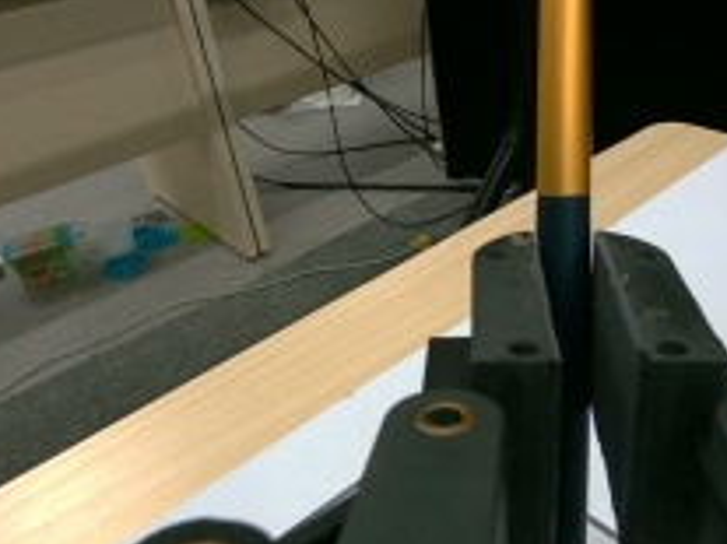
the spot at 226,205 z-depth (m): 1.85
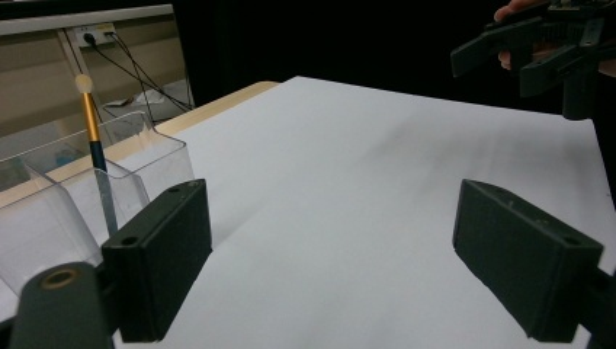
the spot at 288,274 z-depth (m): 0.24
